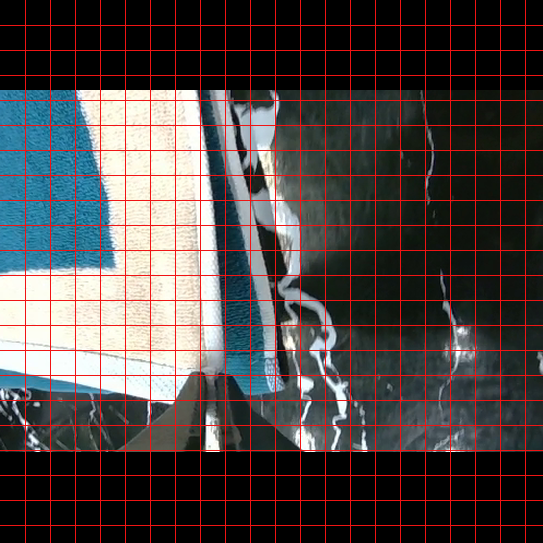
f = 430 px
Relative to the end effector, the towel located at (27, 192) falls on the left.
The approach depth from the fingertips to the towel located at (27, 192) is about 8.7 centimetres.
